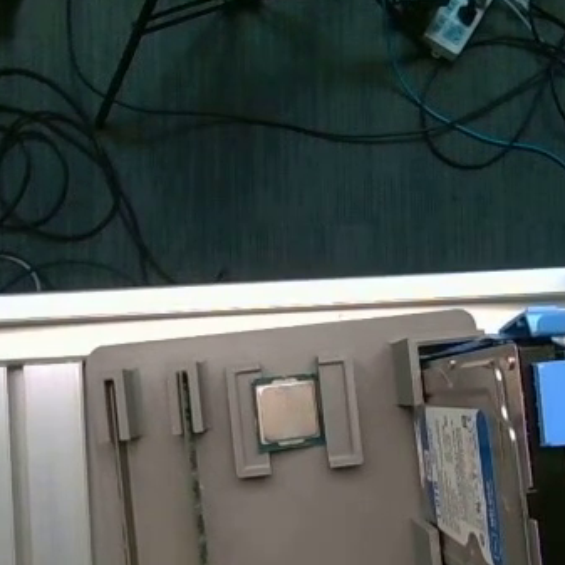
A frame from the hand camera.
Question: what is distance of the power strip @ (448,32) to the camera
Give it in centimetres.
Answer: The power strip @ (448,32) sits about 121.6 centimetres away.

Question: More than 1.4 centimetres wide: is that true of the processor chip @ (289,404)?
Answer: Yes.

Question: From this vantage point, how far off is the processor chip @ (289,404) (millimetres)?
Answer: That's 343 millimetres.

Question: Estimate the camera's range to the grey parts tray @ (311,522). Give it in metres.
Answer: Around 0.350 metres.

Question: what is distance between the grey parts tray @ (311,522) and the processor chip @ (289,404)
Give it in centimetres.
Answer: Best guess: 6.4 centimetres.

